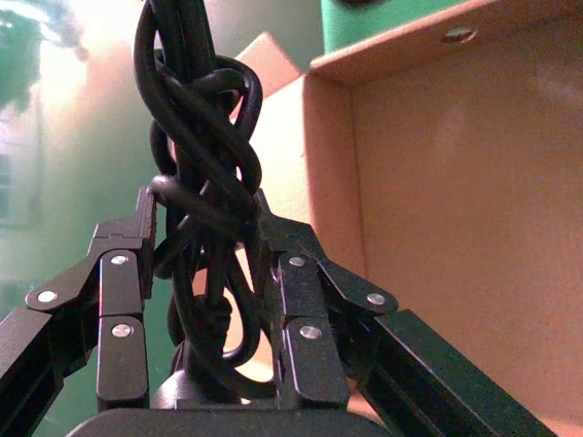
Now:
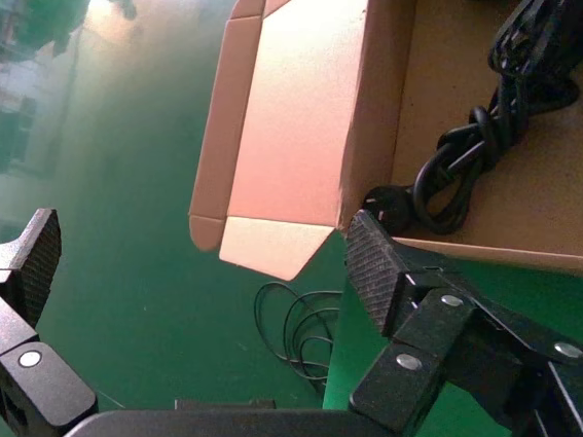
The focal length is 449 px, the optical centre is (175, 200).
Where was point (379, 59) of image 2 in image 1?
[331, 198]
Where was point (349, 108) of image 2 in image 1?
hidden
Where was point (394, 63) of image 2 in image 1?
[346, 196]
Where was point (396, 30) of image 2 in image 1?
[341, 162]
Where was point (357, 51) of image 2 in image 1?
[306, 198]
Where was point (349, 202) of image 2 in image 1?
hidden
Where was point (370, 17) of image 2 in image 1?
[309, 163]
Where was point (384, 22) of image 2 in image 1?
[326, 159]
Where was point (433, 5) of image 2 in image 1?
[372, 129]
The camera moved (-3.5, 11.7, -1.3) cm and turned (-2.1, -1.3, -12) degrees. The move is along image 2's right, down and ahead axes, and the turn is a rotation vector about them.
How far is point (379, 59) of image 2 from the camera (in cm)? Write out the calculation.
In image 1: (331, 198)
Lens distortion: small
Without the rotation = (331, 198) rotated by (2.1, 1.3, 12) degrees = (341, 215)
Disparity in y = 215 - 59 = 156 px
Pixels from centre = 215 - 200 = 15 px
Depth = (focal length × move down - pixels from centre × move ahead) / disparity = (449 × 11.7 - 15 × (-1.3)) / 156 = (5253.3 - (-19.5)) / 156 = 5272.8 / 156 = 33.8 cm
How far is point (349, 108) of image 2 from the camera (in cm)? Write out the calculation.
In image 1: hidden, so can't triangulate
Estimated depth ≈ 32.8 cm
